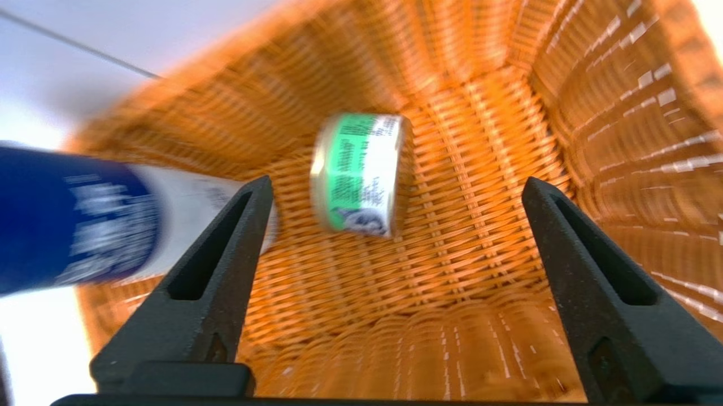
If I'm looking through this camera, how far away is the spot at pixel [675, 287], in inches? It's 5.6 inches away.
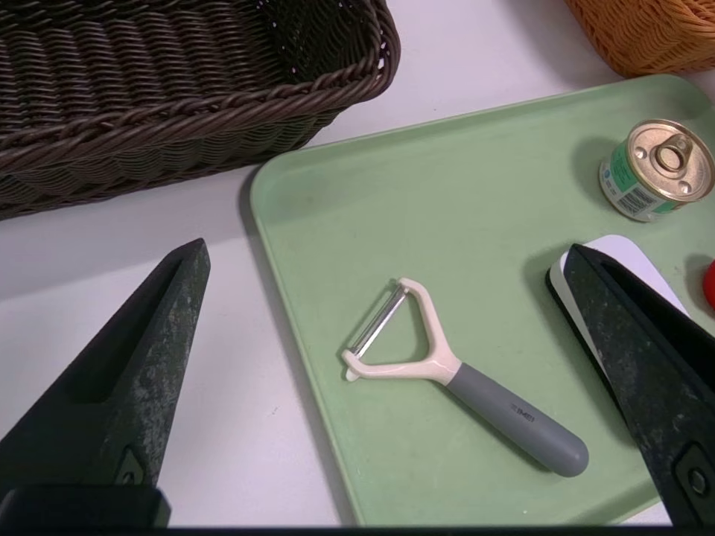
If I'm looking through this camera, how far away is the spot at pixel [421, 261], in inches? It's 12.1 inches away.
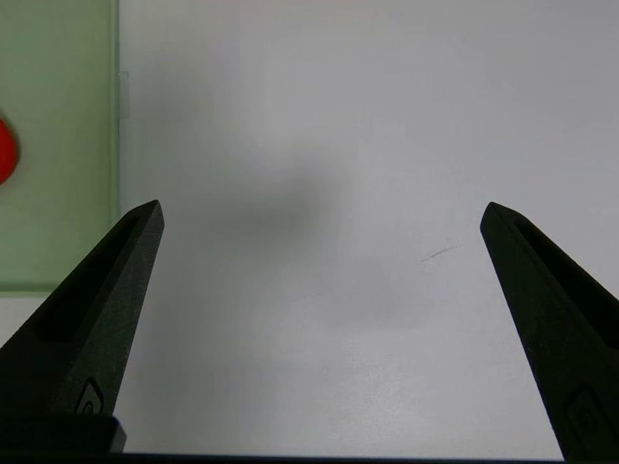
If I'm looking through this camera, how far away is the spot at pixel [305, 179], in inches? It's 10.5 inches away.
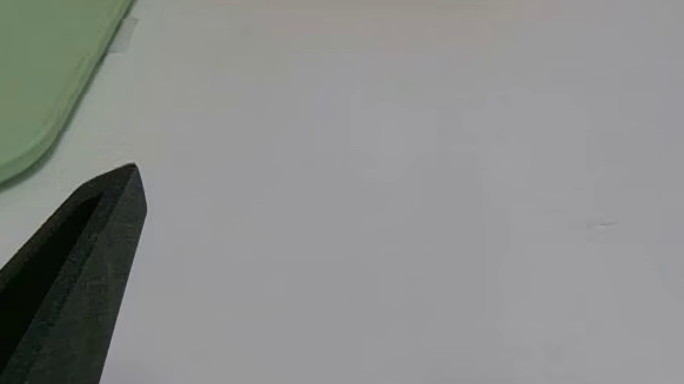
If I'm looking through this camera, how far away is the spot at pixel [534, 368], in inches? It's 8.7 inches away.
